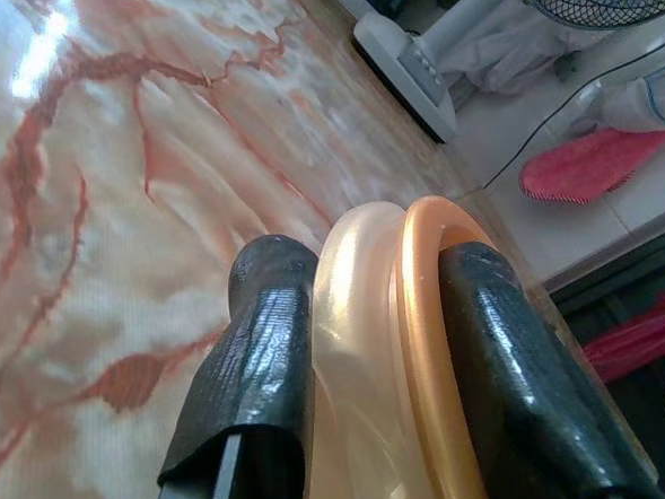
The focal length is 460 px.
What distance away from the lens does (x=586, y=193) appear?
0.82 m

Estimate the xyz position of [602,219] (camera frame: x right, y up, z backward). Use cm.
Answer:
(50.3, 5.6, -83.5)

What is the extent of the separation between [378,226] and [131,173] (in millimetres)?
125

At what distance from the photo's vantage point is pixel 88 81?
0.620 feet

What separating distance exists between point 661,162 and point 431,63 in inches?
18.03

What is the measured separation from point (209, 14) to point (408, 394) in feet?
1.08

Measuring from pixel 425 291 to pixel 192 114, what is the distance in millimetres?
194

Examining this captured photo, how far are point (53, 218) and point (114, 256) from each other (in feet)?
0.07

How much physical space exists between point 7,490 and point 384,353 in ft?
0.29

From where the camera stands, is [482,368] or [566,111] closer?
[482,368]

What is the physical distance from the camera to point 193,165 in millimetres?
212

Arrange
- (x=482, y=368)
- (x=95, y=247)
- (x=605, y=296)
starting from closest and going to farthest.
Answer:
(x=482, y=368) < (x=95, y=247) < (x=605, y=296)

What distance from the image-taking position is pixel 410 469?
0.213 feet

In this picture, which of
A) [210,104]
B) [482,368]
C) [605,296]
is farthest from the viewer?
[605,296]

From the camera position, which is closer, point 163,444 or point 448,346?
point 448,346

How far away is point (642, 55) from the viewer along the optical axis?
0.81 m

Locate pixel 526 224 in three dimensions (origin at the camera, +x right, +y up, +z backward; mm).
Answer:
(390, 51, -904)

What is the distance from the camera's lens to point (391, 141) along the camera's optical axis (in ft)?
1.67

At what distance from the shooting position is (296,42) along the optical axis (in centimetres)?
44.3

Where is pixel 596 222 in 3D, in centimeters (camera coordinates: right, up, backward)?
(49.5, 5.0, -83.9)

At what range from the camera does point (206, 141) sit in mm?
230

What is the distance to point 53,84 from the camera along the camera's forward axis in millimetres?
174

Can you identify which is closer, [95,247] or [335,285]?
[335,285]
